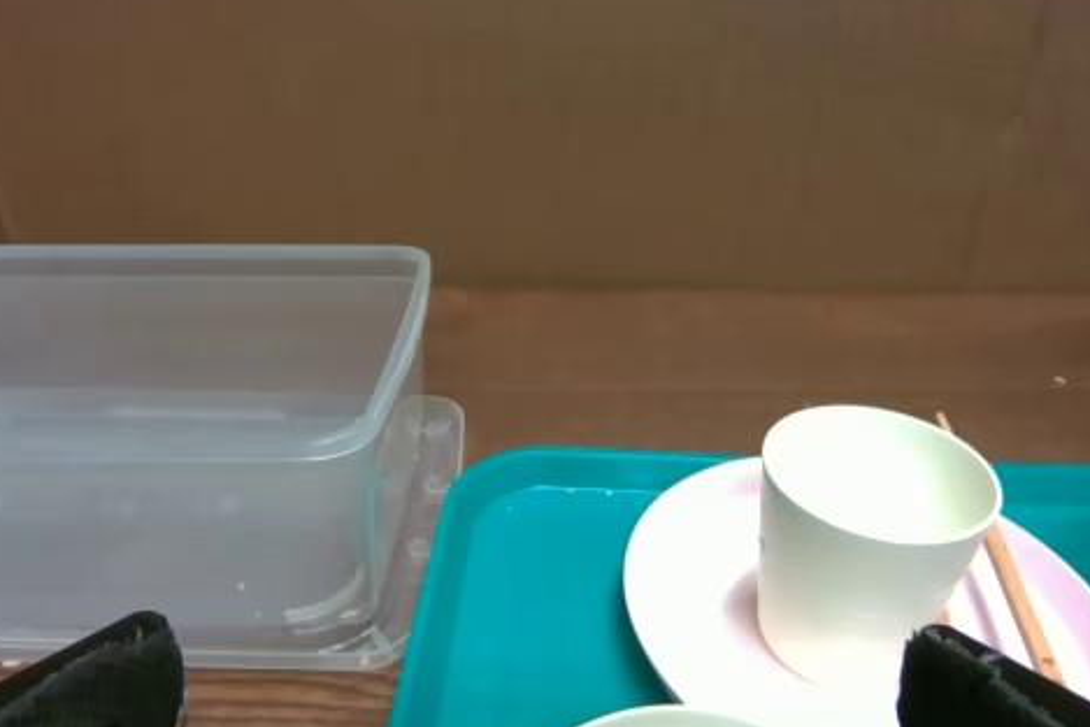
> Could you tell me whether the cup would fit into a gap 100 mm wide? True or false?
True
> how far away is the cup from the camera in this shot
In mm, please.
226
